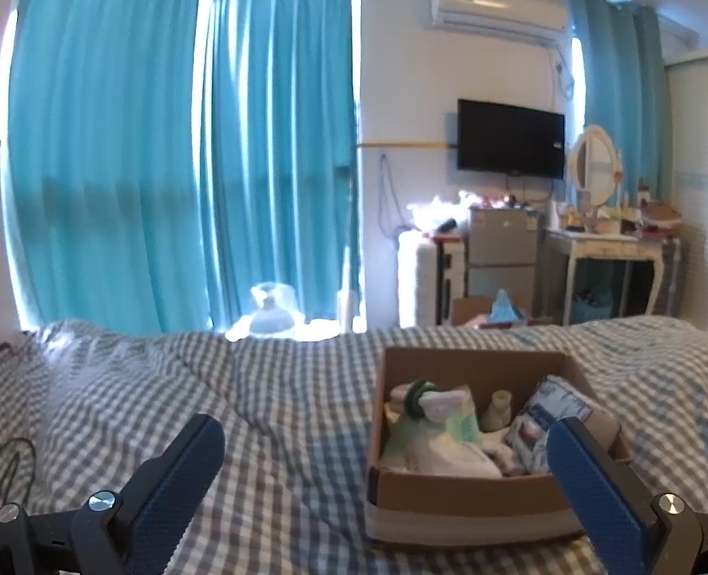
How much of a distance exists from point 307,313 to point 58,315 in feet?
5.229

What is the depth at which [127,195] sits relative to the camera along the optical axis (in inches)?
51.80

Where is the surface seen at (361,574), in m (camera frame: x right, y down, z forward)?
(0.002, 0.236, 0.258)

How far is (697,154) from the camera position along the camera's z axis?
177.2 cm

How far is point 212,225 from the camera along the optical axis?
220.7cm

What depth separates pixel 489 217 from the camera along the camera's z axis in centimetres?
187.6

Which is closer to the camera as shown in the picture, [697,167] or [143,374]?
[143,374]

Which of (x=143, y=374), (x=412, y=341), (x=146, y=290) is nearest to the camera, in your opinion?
(x=143, y=374)

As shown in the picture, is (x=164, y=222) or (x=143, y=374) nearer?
(x=143, y=374)

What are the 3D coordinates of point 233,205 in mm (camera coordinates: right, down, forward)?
(-732, -498, 2246)

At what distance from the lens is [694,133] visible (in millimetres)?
1757

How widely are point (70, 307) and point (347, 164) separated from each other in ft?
5.588

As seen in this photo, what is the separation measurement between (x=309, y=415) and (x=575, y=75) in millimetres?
2653

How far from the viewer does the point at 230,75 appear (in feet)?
6.718

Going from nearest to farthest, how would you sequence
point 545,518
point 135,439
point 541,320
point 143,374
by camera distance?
point 545,518 → point 135,439 → point 143,374 → point 541,320

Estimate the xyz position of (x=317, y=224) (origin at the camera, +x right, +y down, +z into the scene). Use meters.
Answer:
(-0.220, -0.379, 2.323)

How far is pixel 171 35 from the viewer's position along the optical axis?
1.483m

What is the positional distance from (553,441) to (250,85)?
2449mm

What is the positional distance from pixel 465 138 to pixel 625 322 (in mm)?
1683

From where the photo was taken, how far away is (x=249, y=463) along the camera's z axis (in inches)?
13.99

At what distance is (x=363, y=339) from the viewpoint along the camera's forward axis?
0.622m

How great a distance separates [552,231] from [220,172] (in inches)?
78.83

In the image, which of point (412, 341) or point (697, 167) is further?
point (697, 167)
